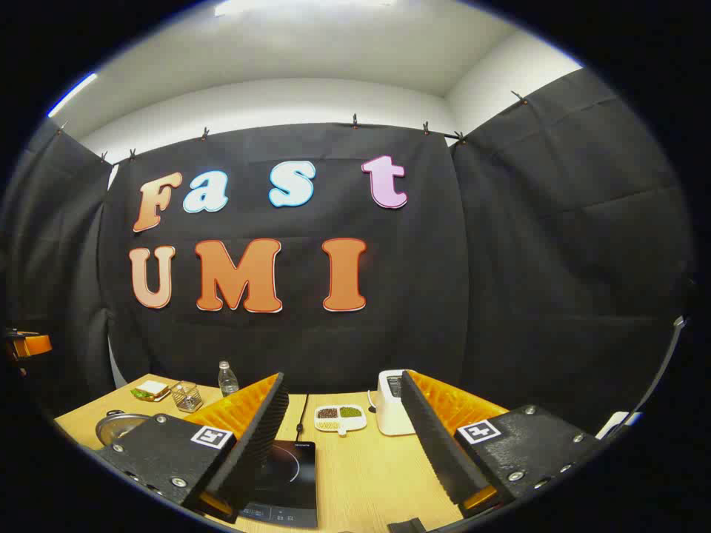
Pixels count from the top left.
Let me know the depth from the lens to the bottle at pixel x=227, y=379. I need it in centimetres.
56 cm

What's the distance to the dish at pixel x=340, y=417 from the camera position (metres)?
0.57 m

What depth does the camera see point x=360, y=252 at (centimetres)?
86 cm

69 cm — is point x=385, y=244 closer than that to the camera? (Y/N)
N

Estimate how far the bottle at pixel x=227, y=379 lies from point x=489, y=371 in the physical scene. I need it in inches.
37 in

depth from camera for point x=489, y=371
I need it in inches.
30 in

